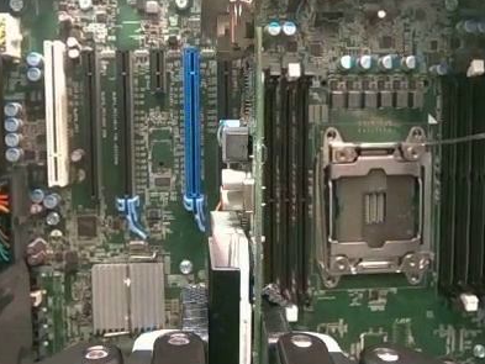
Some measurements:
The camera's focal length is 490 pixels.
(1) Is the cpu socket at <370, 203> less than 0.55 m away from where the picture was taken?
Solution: yes
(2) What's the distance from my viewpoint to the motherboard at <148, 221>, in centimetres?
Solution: 30.4
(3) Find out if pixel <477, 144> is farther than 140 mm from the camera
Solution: yes
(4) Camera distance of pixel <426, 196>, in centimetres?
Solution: 32.2
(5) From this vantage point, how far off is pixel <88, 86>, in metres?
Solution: 0.285
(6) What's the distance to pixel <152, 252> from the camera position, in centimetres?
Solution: 30.5
